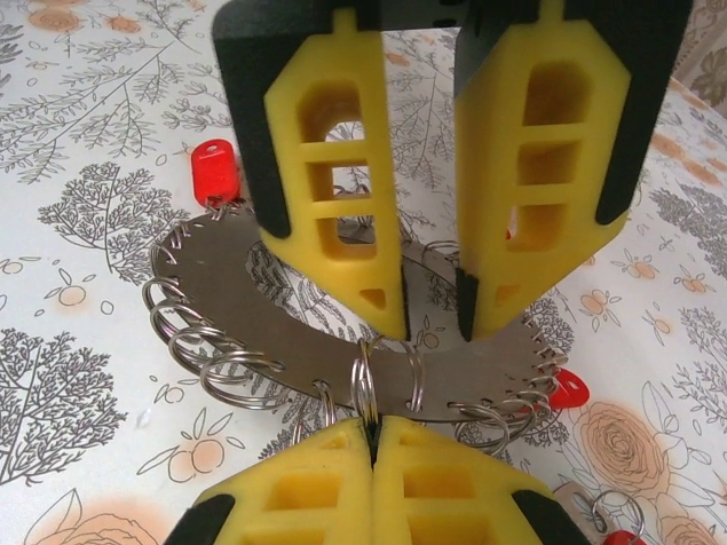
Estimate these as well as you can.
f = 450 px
Guess how far point (377, 103) is from the lens. 0.071 m
Find the depth of point (57, 144). 0.216 m
what is distance between point (128, 131) and point (377, 103) 0.211 m
How much distance separates the camera from point (515, 251)? 0.085 m
For point (147, 360) and point (405, 460), which is farther from the camera? Point (147, 360)
camera to point (128, 131) distance pls 0.234 m
Find out if point (124, 334) is farther than 0.3 m from the camera
(Y/N) N
